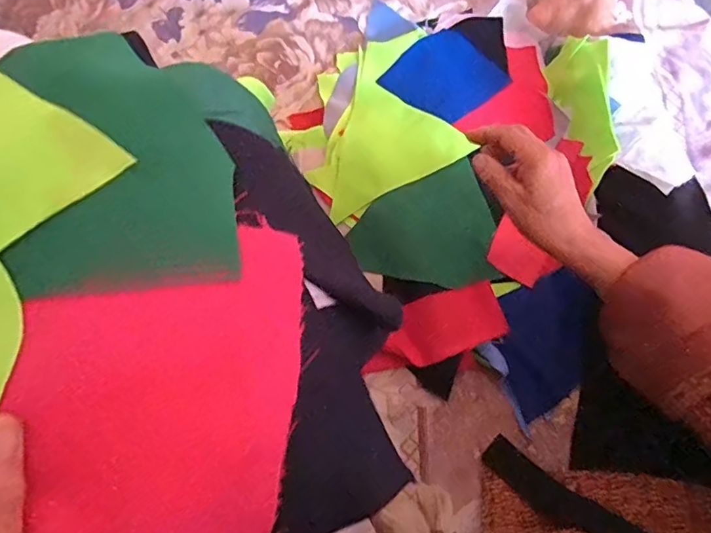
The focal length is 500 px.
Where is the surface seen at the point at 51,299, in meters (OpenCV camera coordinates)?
(-0.124, 0.013, 0.217)

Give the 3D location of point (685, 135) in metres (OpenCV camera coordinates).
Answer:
(0.405, -0.160, 0.579)

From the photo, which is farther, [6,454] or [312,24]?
[312,24]

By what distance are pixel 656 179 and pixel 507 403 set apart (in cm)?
26.6

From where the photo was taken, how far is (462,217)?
21.23 inches

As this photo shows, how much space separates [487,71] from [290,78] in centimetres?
24.4

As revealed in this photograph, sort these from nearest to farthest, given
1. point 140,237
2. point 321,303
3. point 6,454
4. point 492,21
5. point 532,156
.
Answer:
1. point 6,454
2. point 140,237
3. point 321,303
4. point 532,156
5. point 492,21

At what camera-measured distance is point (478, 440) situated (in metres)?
0.496

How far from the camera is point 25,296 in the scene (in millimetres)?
215

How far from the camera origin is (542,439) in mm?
485

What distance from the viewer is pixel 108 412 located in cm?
21.4

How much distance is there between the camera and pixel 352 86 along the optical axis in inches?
23.97

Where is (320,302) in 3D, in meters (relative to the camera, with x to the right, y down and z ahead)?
(-0.017, 0.019, 0.262)

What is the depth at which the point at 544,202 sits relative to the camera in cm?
39.3

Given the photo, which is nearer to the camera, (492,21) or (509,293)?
(509,293)

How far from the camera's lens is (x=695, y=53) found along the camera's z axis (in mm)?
603

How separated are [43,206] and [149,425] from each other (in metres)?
0.105

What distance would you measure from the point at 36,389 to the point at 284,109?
47.8 centimetres

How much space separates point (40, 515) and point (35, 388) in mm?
46

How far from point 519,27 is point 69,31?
1.915 feet

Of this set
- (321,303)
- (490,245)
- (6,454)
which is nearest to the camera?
(6,454)

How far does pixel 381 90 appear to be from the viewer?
0.603 meters

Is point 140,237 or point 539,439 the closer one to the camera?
point 140,237
